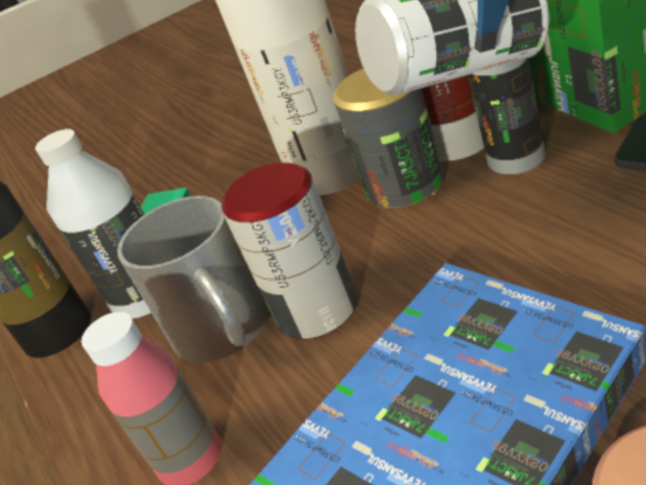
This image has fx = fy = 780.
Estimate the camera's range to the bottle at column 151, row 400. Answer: 484 millimetres
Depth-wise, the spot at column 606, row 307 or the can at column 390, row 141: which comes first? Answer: the spot at column 606, row 307
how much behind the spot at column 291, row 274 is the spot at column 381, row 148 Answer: 92 millimetres
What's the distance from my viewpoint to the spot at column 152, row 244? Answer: 625 millimetres
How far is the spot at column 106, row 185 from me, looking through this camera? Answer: 625 millimetres
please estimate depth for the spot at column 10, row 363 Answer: 690 millimetres
